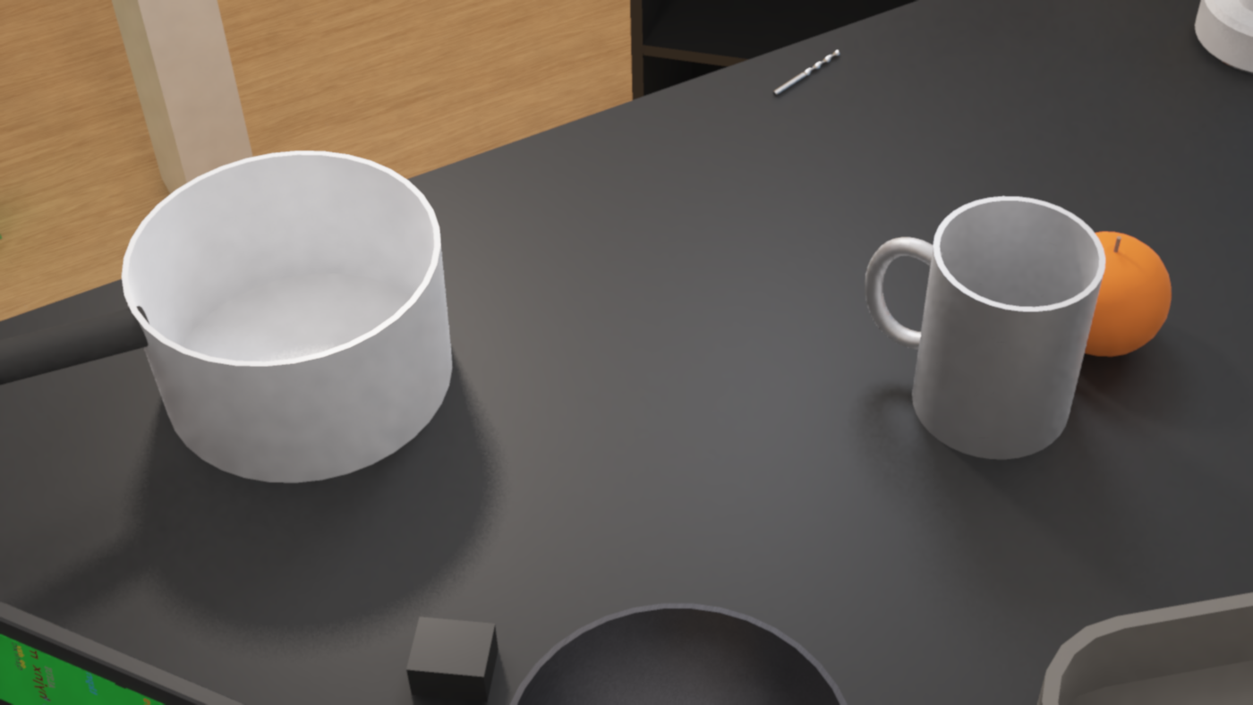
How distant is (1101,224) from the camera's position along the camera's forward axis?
1067 millimetres

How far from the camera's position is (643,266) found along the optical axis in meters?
1.05

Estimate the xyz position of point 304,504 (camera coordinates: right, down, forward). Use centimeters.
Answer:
(-17.3, 8.2, 92.6)

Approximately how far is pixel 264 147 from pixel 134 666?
208.5cm

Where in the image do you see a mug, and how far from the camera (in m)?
(993, 349), 0.879 m

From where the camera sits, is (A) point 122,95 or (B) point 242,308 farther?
(A) point 122,95

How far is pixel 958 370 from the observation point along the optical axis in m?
0.90

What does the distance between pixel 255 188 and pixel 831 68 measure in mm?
416

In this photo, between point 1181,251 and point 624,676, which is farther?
point 1181,251

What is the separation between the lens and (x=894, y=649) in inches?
33.59

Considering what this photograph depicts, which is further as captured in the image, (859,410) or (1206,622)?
(859,410)

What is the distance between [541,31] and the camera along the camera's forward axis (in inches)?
111.28

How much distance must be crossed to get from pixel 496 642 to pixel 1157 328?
1.343 ft

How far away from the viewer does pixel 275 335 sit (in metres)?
1.01

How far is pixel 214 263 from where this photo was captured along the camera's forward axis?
1.01m

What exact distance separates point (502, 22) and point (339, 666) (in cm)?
211.4

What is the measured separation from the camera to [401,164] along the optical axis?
8.524ft

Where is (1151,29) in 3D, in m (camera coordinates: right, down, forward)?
(0.369, -0.227, 1.207)
